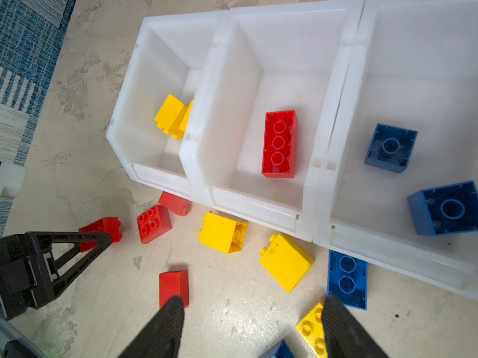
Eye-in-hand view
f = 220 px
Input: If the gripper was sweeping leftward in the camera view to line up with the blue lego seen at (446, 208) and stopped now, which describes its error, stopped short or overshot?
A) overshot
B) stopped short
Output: A) overshot
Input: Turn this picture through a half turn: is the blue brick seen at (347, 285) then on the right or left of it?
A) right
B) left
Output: B) left
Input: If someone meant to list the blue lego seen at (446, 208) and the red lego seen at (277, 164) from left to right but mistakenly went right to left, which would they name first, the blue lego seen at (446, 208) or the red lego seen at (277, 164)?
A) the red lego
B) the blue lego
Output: B) the blue lego
